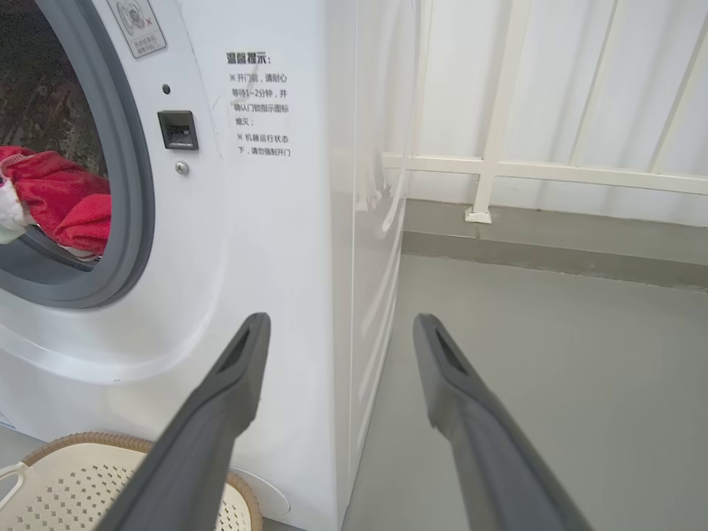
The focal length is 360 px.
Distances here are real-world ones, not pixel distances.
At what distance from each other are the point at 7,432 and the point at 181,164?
0.646 m

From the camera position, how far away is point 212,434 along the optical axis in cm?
6.7

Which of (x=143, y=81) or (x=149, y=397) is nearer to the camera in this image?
(x=143, y=81)

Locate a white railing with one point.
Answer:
[493,169]

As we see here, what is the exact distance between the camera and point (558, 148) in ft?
3.536

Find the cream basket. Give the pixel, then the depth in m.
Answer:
(80, 442), 0.370 m

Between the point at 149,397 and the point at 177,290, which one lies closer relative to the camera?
the point at 177,290

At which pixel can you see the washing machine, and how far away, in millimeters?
[271,243], 212 millimeters

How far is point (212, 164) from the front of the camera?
0.215 meters

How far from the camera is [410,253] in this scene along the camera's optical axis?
1063 mm

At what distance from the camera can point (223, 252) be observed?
230 millimetres

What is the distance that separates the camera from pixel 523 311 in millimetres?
842

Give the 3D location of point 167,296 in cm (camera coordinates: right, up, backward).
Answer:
(-15.1, -2.5, -28.2)

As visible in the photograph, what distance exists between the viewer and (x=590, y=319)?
816mm

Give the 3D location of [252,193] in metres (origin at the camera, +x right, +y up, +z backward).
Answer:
(-0.056, 0.039, -0.198)

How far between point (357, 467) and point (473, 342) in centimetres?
37.9

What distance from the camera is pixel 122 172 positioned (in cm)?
23.0

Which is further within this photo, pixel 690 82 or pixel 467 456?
pixel 690 82

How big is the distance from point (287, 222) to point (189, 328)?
15.0cm

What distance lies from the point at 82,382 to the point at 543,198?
48.78 inches
